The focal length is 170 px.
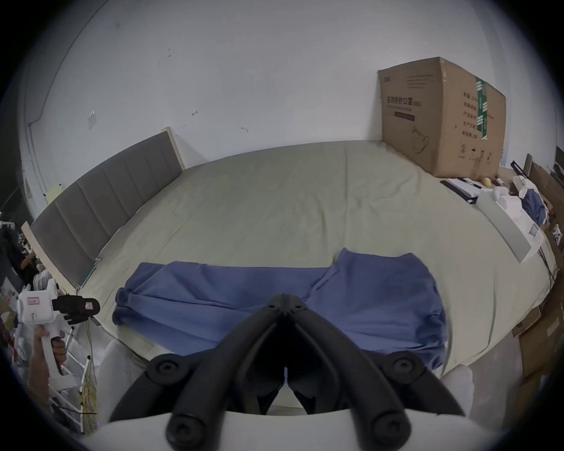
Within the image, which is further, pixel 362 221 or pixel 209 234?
pixel 209 234

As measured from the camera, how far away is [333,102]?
854mm

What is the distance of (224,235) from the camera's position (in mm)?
417

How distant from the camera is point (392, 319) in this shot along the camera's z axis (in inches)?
6.72

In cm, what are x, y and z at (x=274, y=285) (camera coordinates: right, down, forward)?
(-1.2, 9.8, 27.3)

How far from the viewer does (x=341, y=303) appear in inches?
8.32

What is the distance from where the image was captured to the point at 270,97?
868 mm

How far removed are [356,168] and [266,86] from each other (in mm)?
768

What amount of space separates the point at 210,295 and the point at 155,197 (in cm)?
87.2

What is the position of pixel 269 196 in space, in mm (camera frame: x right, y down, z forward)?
(-40, -92, 532)

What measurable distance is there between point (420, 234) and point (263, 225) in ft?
1.235

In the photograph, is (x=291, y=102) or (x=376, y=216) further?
(x=291, y=102)

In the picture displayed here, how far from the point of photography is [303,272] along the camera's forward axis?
0.285 m

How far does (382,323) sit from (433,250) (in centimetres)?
21.7

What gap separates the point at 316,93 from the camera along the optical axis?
2.714 ft

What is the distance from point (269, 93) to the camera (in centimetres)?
85.3

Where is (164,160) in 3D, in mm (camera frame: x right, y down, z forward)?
(-817, -450, 952)

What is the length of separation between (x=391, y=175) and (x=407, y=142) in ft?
1.157

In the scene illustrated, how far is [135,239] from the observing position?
0.498 metres

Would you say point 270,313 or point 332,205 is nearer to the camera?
point 270,313

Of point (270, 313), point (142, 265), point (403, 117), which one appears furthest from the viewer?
point (403, 117)

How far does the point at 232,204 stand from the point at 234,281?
303 mm

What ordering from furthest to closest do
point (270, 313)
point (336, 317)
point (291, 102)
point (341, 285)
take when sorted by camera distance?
point (291, 102)
point (341, 285)
point (336, 317)
point (270, 313)
